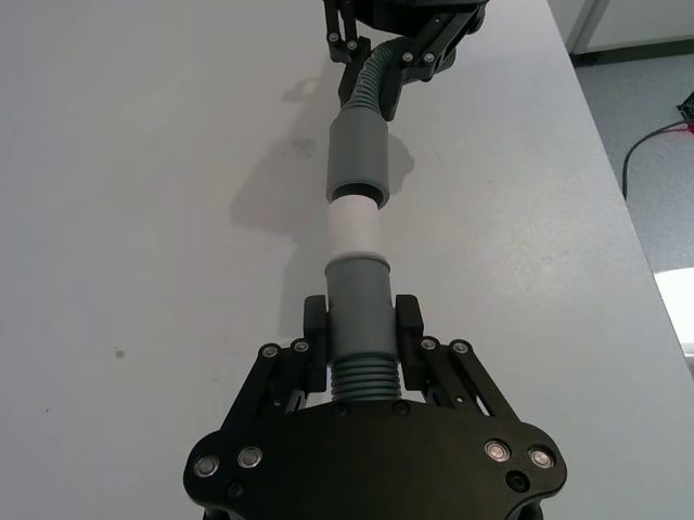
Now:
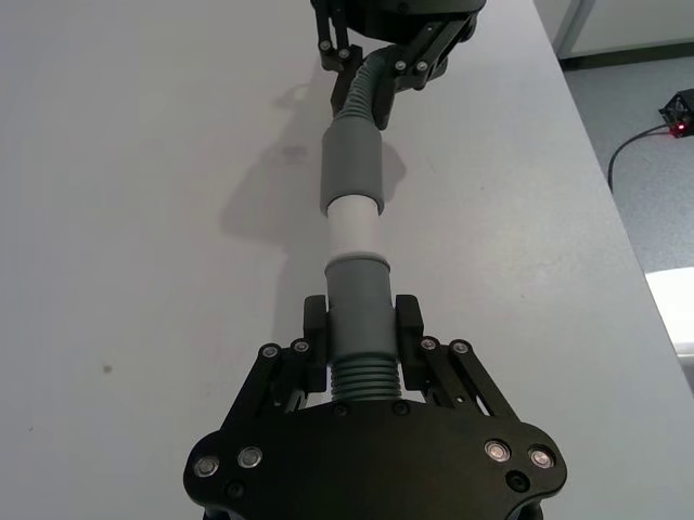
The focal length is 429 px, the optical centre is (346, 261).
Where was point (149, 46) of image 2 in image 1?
[161, 39]
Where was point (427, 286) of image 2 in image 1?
[431, 279]
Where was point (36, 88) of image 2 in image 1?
[52, 81]
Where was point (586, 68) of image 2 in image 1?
[602, 64]
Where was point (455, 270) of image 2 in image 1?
[461, 263]
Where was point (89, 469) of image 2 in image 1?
[99, 451]
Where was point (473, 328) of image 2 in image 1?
[476, 323]
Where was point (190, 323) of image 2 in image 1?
[198, 312]
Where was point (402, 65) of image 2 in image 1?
[410, 57]
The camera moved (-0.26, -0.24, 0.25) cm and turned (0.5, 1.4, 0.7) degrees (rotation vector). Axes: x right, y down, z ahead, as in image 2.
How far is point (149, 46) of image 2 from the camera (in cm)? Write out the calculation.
In image 1: (161, 39)
Lens distortion: small
Corrected for the turn = (161, 39) rotated by (-0.5, -1.4, -0.7) degrees = (147, 44)
Parallax in x = 147 - 149 = -2 px, too small to triangulate
Depth ≈ 32.2 cm
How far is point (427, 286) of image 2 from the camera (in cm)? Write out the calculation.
In image 1: (431, 279)
Lens distortion: small
Corrected for the turn = (431, 279) rotated by (-0.5, -1.4, -0.7) degrees = (420, 282)
Parallax in x = 420 - 427 = -7 px, too small to triangulate
Depth ≈ 23.1 cm
